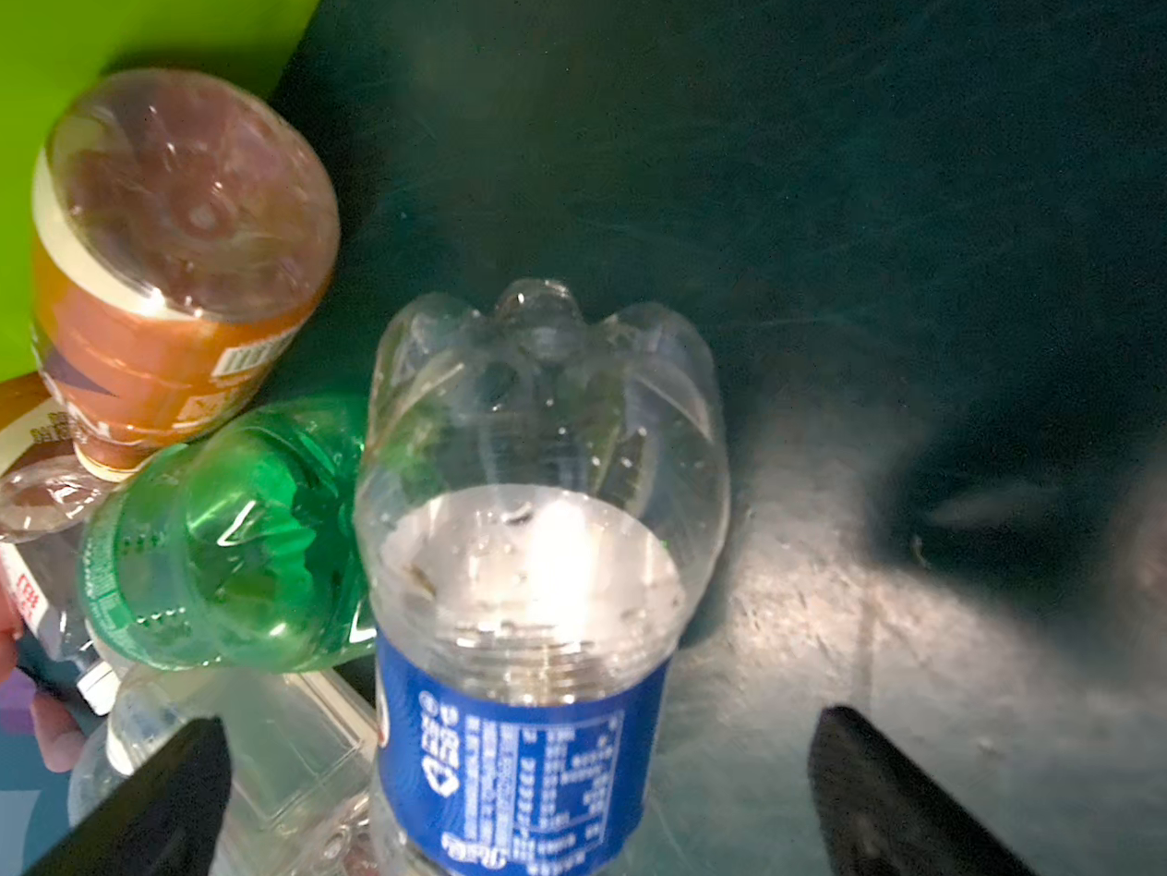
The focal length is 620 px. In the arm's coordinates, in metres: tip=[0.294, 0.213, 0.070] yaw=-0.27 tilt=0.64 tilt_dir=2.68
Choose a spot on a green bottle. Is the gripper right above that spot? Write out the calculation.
Green bottle: pixel (222, 561)
Going straight down, the gripper lands at: (495, 743)
Offset right in the image ≈ -0.071 m
Offset up in the image ≈ 0.002 m
Image right, in the arm's axes = (cos(yaw), sin(yaw)) = (cos(-0.27), sin(-0.27)) = (0.964, -0.267)
Image up, in the arm's axes = (-sin(yaw), cos(yaw)) = (0.267, 0.964)
Move = offset right * image right + offset up * image up = -0.071 * (0.964, -0.267) + 0.002 * (0.267, 0.964) = (-0.068, 0.021) m
Target = tip + move = (0.294, 0.213) + (-0.068, 0.021) = (0.226, 0.234) m
Distance to move = sqrt((-0.068)^2 + 0.021^2) = 0.071 m
Lined up (within 0.02 m)? 0.071 >= 0.02, so no
